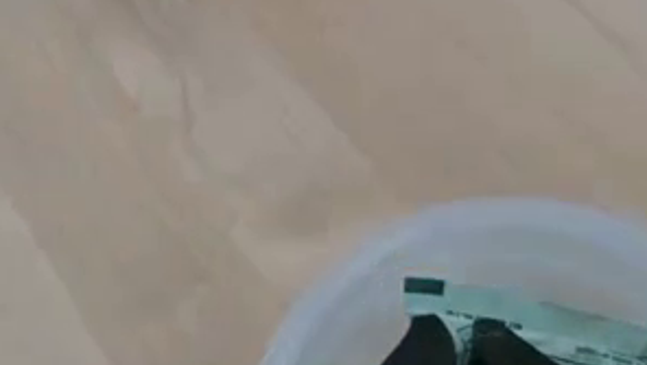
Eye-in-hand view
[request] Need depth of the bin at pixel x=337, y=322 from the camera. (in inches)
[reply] 5.6
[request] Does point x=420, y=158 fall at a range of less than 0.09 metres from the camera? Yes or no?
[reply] no
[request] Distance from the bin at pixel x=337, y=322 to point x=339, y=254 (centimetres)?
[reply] 6.5
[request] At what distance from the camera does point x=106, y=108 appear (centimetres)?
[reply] 23.9
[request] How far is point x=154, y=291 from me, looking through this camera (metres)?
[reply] 0.206
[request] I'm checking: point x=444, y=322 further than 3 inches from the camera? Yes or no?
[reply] yes
